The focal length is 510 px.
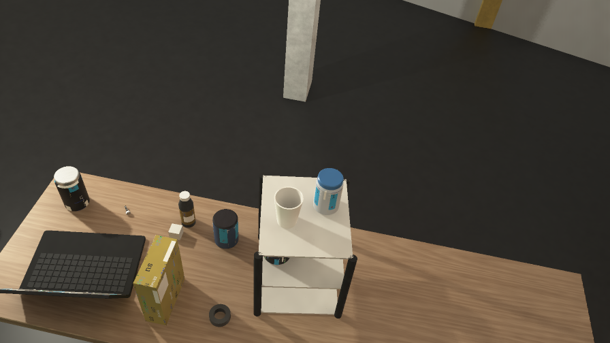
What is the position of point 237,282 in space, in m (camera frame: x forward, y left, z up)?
(1.492, 0.195, -0.323)

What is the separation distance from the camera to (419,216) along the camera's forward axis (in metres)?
2.627

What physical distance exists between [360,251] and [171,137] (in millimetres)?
1630

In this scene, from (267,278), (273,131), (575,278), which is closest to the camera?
(267,278)

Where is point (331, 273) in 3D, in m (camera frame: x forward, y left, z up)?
(1.365, -0.070, -0.271)

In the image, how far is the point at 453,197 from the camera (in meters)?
2.728

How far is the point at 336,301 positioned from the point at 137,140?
1.782 metres

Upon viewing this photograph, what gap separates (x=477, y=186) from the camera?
279.8 cm

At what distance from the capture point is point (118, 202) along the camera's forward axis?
1.653 metres

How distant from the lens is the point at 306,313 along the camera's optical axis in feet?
4.719

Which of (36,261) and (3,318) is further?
(36,261)

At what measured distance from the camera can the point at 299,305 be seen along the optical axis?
145.2cm

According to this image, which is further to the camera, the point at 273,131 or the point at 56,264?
the point at 273,131

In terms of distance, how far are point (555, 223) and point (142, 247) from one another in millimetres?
2109

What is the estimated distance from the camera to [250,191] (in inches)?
104.32

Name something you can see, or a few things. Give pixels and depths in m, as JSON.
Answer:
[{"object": "cup", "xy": [288, 201], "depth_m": 1.276}, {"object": "block", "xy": [175, 231], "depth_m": 1.555}, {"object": "bottle", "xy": [186, 209], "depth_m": 1.542}]

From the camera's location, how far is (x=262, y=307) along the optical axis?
4.721ft

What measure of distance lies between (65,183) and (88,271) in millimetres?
273
